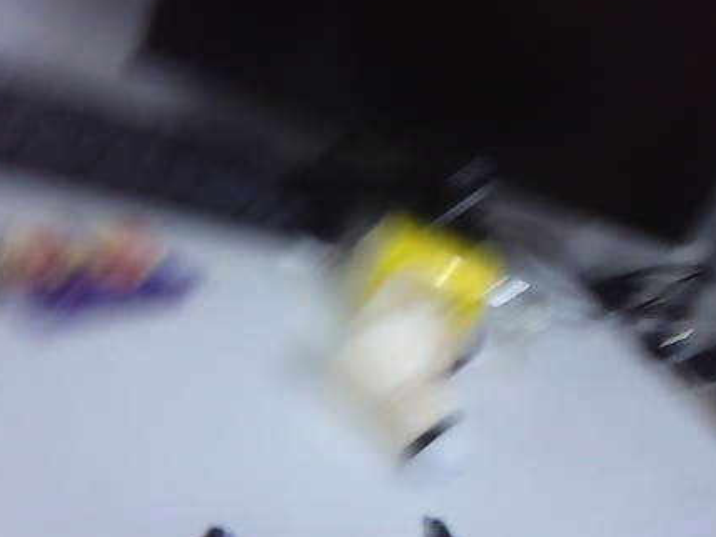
[INFO] estimated depth of the point at (319, 352): 0.448 m
[INFO] the point at (628, 369)–the point at (563, 134) distance: 0.209 m
[INFO] how much farther the point at (628, 369) is than the point at (4, 39): 0.096 m
[INFO] the point at (571, 412) or the point at (563, 134) in front: the point at (571, 412)
[INFO] estimated depth of the point at (121, 55): 0.576 m
